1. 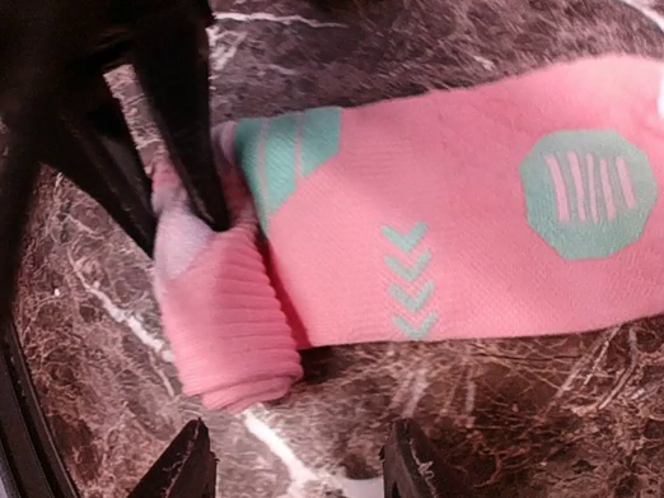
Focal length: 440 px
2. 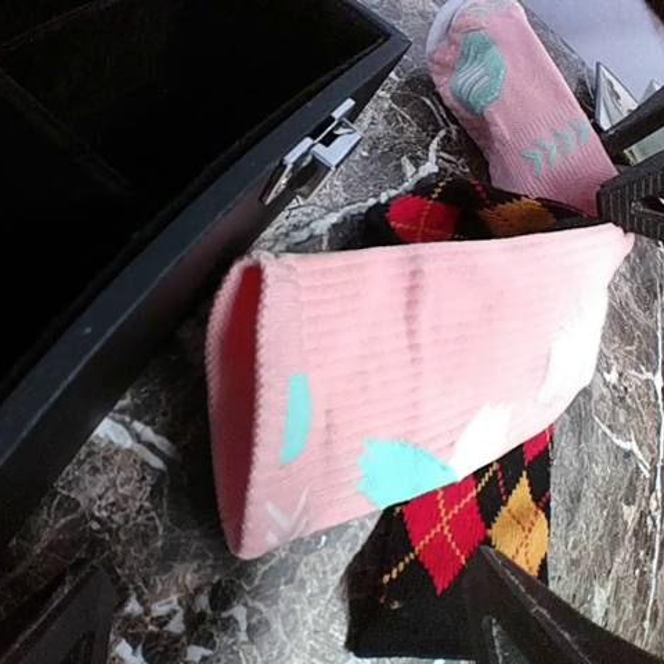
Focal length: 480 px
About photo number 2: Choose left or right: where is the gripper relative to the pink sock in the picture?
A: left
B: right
A
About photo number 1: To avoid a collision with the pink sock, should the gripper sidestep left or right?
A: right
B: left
B
